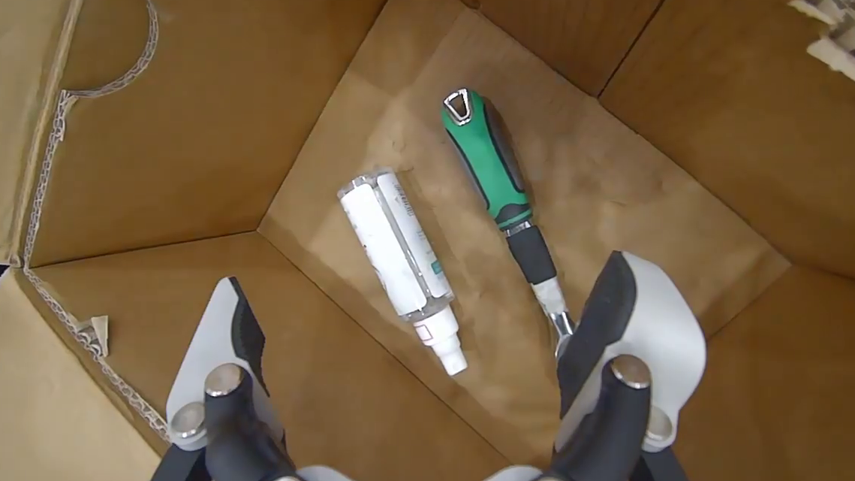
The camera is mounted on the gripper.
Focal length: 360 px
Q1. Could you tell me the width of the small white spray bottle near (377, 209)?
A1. 3.7 cm

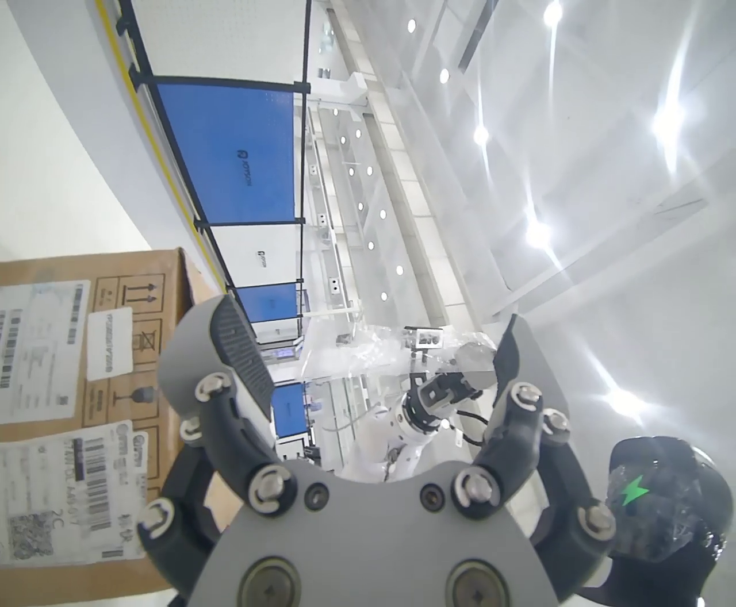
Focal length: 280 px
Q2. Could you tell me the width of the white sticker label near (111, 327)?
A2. 3.2 cm

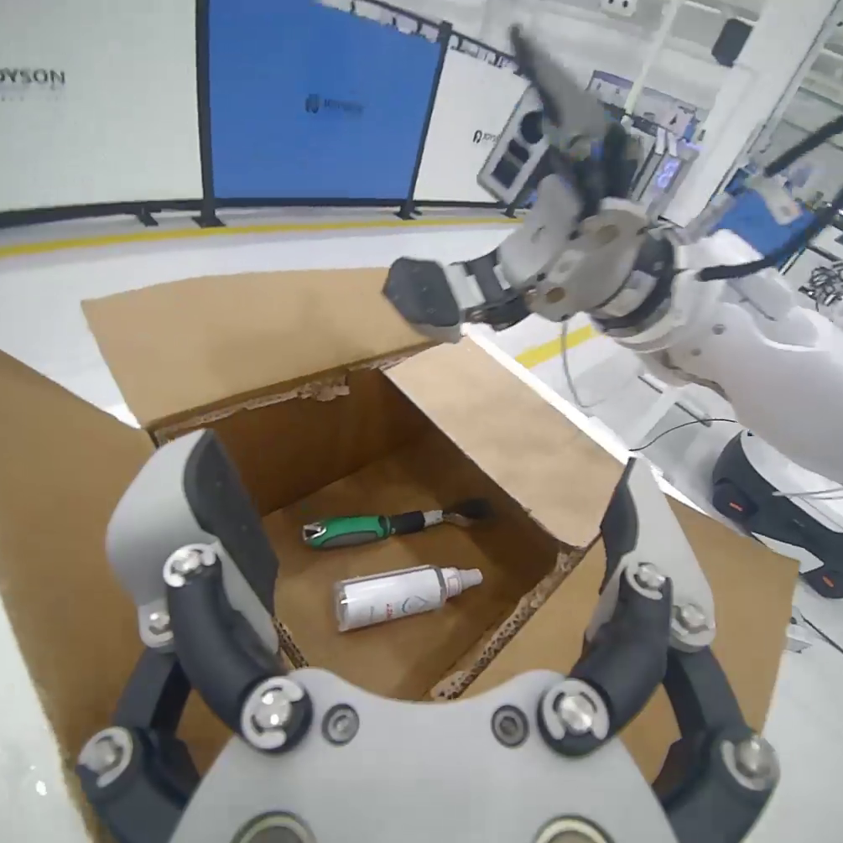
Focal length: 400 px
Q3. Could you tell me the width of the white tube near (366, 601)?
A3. 3.9 cm

